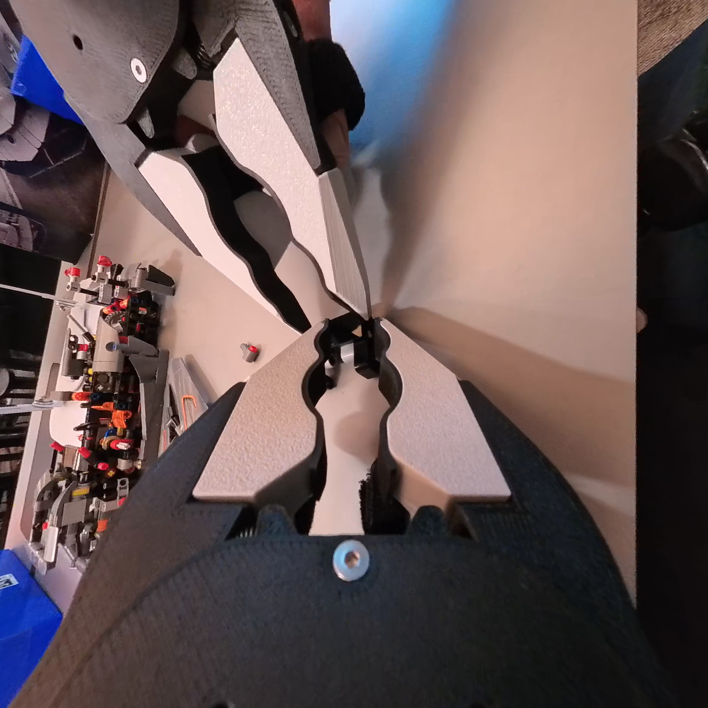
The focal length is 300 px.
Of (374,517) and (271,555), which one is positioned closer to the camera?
(271,555)

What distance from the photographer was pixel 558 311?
0.112 metres

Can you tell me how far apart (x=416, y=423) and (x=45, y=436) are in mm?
605

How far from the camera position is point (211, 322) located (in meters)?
0.239

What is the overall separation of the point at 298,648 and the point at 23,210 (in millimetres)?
591

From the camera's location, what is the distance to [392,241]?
0.511 feet

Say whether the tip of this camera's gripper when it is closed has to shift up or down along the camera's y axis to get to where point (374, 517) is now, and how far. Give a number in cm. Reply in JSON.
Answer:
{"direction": "down", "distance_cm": 9.0}

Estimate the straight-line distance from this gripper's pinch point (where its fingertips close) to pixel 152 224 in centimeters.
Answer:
31.5

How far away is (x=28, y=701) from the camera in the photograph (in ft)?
0.128

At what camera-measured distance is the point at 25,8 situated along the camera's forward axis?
95mm

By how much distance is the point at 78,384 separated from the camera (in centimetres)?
37.1

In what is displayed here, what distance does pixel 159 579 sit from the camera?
50mm

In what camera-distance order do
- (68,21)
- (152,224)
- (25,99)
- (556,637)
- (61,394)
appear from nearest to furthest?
1. (556,637)
2. (68,21)
3. (61,394)
4. (152,224)
5. (25,99)

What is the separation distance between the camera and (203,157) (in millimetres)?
120

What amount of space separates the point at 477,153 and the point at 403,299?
0.241 feet

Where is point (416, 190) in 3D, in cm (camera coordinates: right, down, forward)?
(3.2, -8.4, 15.2)

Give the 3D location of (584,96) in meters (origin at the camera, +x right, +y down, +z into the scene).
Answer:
(0.090, -0.101, 0.116)

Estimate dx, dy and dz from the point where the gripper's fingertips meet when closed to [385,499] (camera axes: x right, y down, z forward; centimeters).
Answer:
(1.4, 8.2, -1.7)

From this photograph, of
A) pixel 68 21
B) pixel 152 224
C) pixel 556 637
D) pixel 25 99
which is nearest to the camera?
pixel 556 637

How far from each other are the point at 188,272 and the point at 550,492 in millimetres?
301

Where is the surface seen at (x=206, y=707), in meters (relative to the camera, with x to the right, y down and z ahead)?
(-0.018, 0.043, 0.036)

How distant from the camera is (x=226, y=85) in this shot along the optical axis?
93 millimetres

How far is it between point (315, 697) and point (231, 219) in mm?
149

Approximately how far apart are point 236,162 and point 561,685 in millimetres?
147

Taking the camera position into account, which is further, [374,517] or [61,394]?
[61,394]

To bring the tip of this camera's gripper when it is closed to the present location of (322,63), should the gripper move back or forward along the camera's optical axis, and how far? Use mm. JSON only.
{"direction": "back", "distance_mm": 50}
